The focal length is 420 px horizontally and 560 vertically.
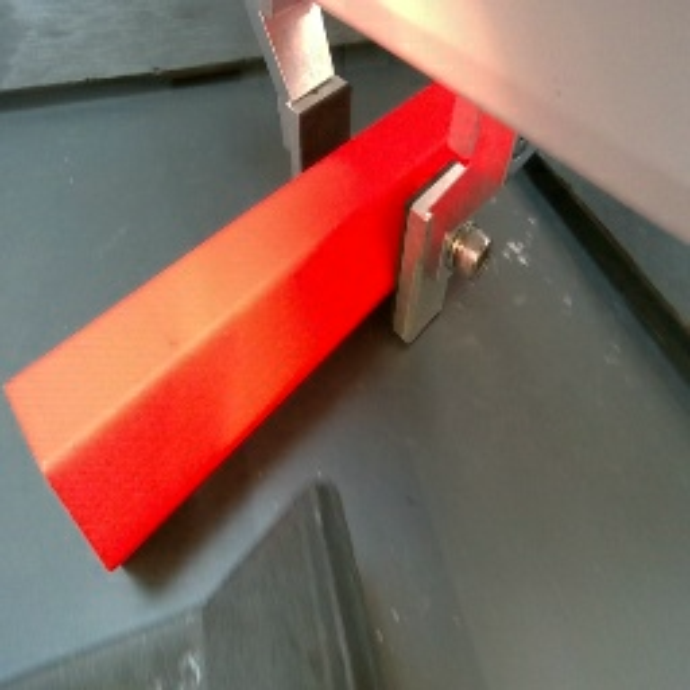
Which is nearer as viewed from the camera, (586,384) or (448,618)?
(448,618)

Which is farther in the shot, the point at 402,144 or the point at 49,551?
the point at 402,144

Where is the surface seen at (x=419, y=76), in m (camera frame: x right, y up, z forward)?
(0.046, 0.113, 0.234)

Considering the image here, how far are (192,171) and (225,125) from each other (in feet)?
0.104

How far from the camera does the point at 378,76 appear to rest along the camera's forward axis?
23.3 centimetres

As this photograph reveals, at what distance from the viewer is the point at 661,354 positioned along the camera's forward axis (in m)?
0.138

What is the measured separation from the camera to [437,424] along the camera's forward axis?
12.3 centimetres

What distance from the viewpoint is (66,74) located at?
0.690 ft

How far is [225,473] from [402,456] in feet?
0.161

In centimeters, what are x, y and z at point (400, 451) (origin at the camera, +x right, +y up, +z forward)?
(1.8, -2.2, 11.9)

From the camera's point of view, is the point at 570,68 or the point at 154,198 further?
the point at 154,198

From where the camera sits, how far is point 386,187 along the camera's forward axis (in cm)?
11.6

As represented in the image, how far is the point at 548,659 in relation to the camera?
9.3 cm

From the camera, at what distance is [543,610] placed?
0.099 meters

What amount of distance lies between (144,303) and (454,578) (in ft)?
0.287

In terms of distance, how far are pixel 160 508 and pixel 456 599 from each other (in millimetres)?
71

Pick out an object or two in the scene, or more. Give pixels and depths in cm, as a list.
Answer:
- rod (233, 338): 9.4 cm

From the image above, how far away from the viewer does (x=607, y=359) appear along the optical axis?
0.136m
